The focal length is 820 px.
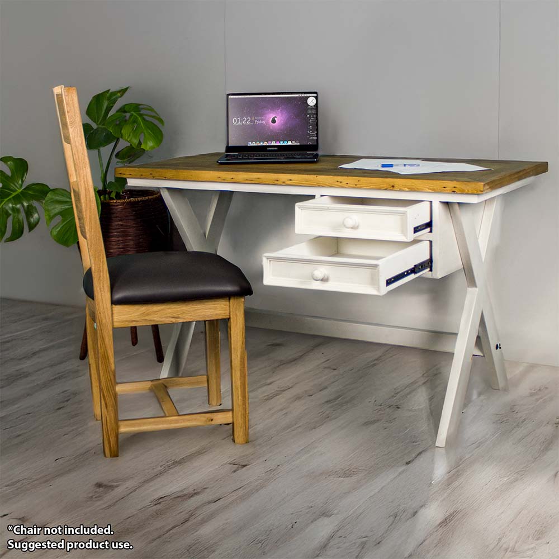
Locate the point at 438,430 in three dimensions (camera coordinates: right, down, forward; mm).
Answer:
(426, 403, 2205)

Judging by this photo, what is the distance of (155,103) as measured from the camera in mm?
3395

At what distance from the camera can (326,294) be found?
125 inches

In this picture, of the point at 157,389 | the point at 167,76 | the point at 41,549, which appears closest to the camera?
the point at 41,549

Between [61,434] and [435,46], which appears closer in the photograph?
[61,434]

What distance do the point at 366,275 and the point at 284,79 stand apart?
1.37 meters

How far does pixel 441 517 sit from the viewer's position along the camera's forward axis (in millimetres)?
1789

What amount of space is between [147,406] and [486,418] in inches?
39.0

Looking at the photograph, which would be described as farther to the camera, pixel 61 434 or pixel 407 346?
pixel 407 346

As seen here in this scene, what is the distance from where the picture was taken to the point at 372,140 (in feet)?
9.66

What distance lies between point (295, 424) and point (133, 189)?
58.3 inches

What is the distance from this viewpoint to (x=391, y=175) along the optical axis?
2.19 meters

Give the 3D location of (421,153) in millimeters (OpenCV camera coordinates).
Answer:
(492, -438, 2859)

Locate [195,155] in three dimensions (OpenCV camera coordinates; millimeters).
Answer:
(-334, -493, 3266)

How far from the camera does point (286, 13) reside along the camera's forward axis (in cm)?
303

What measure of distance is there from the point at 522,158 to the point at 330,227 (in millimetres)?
911

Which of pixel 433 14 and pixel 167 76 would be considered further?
pixel 167 76

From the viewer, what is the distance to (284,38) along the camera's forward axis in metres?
3.05

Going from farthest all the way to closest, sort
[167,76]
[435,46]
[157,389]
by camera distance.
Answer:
[167,76] → [435,46] → [157,389]

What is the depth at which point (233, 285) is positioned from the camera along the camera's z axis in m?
2.04

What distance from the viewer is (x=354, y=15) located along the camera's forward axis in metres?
2.90

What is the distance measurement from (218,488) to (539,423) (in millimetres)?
942

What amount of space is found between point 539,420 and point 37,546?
138cm
